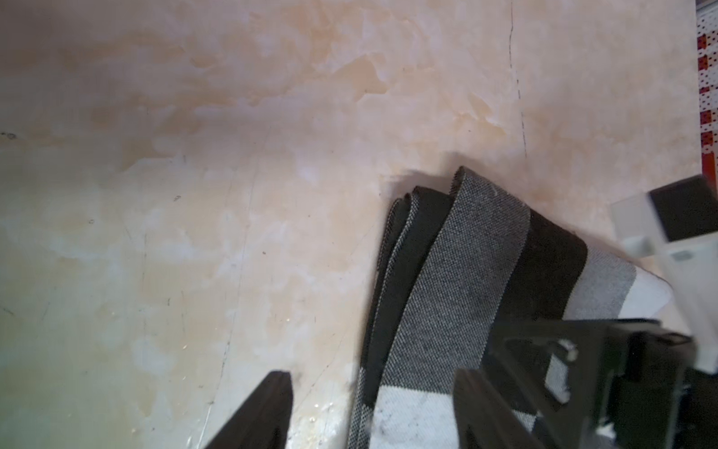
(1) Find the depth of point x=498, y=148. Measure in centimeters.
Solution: About 27.1 centimeters.
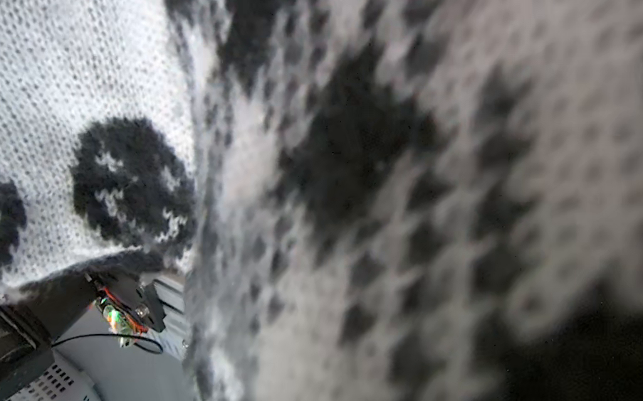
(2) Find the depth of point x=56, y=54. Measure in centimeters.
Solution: About 14.4 centimeters.
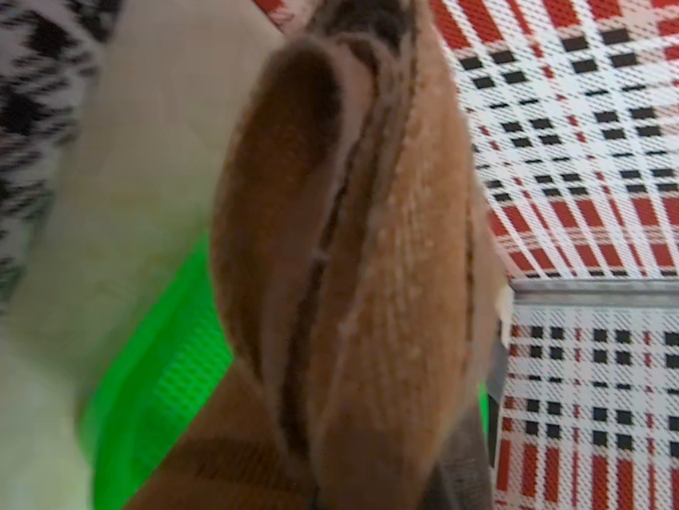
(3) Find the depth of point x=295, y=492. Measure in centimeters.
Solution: About 9.9 centimeters.
